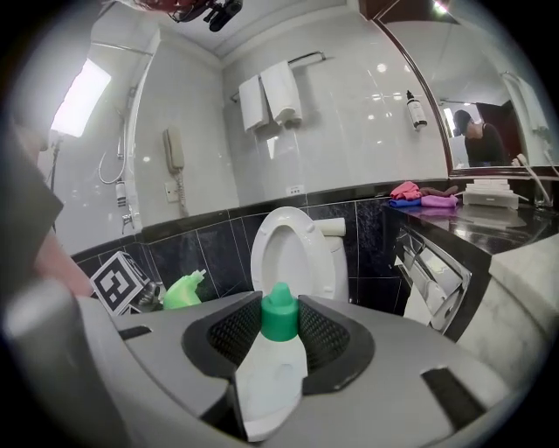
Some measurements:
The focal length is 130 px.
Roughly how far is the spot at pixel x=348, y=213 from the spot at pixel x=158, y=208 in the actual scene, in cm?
about 83.5 centimeters
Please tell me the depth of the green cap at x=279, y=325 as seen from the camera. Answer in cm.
about 7.4 centimeters
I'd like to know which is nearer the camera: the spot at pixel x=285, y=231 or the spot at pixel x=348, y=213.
the spot at pixel x=285, y=231
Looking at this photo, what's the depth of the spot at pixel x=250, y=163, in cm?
about 74.7 centimeters
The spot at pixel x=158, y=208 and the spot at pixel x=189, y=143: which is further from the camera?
the spot at pixel x=189, y=143
